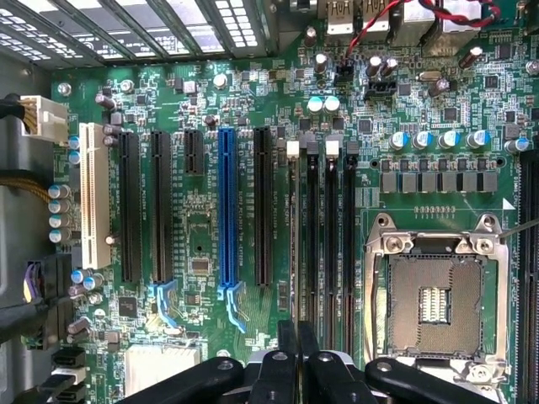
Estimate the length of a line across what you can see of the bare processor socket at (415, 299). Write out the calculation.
Physical span ≈ 7.8 cm
Endpoints: (364, 299), (507, 301)
Span in pixels = √((507 - 364)² + (301 - 299)²) = 143 px
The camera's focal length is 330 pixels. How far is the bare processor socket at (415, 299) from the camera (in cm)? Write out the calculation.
Depth = focal length · physical span / span in pixels = 330 · 7.8 / 143 = 18.0 cm
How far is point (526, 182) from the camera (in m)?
0.17
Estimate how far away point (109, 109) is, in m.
0.20
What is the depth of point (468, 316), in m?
0.18
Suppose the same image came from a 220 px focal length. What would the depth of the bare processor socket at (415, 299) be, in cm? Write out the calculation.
Depth = focal length · physical span / span in pixels = 220 · 7.8 / 143 = 12.0 cm
